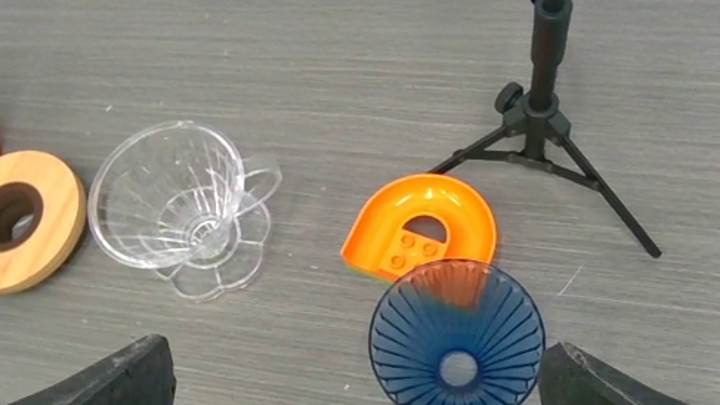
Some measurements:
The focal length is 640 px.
[request] State the distance between the gripper fingertips and the orange arch block. Round it. Tell me briefly.
[reply] Roughly 29 cm.
